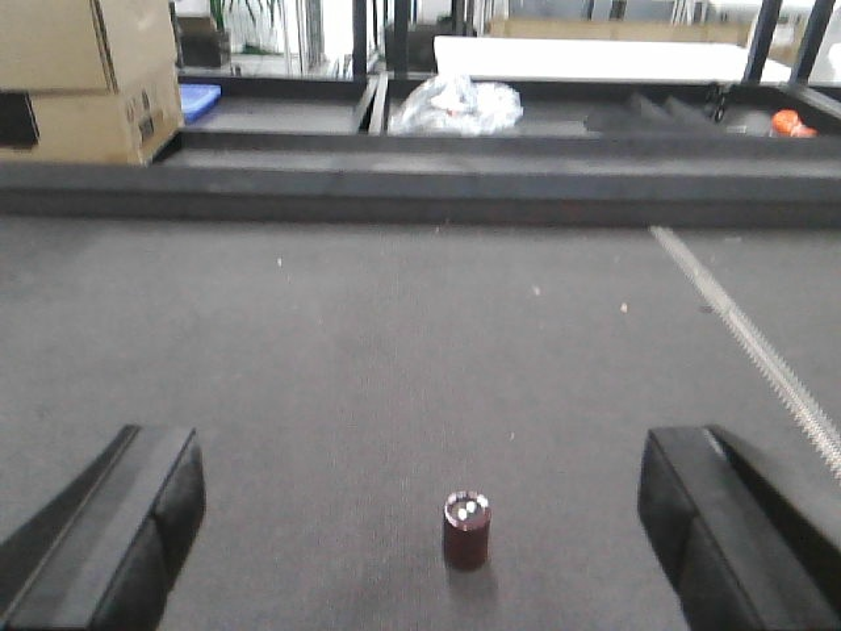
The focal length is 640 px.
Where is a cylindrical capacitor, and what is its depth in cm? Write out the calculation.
Pixel: (465, 509)
Edges: (467, 492), (467, 569)
Apparent size = 569 - 492 = 77 px
Physical size ≈ 4.8 cm
Distance = focal length · physical size / apparent size = 640 · 4.8 / 77 = 39.9 cm
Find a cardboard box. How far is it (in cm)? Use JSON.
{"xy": [59, 45], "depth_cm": 77.6}
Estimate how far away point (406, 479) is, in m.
0.488
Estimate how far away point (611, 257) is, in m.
0.801
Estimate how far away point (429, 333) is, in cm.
65.2
